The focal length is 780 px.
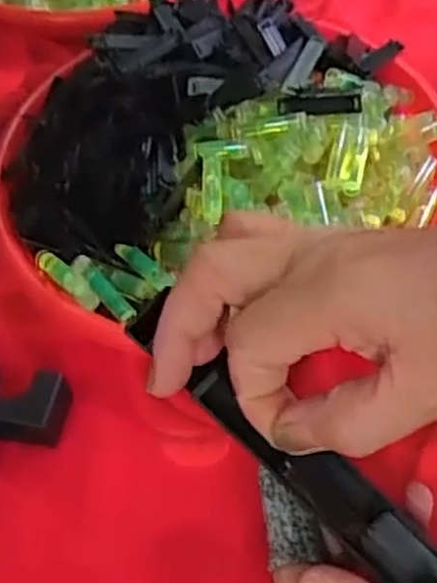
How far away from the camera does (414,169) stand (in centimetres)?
42.5

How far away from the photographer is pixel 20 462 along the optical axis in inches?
14.62

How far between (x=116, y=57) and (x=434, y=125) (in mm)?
175

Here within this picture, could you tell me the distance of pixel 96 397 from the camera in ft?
1.261

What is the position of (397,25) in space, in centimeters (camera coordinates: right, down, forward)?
(11.9, -17.5, 53.7)

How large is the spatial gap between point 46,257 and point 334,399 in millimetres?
205

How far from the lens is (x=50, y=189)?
0.412m

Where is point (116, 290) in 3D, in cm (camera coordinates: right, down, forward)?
(-5.1, 0.0, 40.1)

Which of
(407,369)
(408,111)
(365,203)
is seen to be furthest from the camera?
(408,111)

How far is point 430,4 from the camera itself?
1.807 ft

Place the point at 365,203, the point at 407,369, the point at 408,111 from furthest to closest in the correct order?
the point at 408,111 > the point at 365,203 > the point at 407,369

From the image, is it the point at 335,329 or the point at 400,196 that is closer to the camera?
the point at 335,329

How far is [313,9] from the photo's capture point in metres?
0.565

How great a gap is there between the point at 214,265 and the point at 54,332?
165 mm

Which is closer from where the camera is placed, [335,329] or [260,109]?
[335,329]

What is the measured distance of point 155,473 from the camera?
357 mm

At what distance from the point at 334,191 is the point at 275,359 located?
0.182 meters

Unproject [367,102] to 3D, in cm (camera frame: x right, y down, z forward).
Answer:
(8.2, -10.3, 44.0)

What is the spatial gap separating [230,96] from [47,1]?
0.570 feet

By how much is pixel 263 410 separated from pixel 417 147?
0.718 ft

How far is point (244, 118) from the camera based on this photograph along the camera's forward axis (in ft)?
1.425

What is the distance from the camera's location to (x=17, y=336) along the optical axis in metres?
0.410

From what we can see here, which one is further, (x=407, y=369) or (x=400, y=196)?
(x=400, y=196)
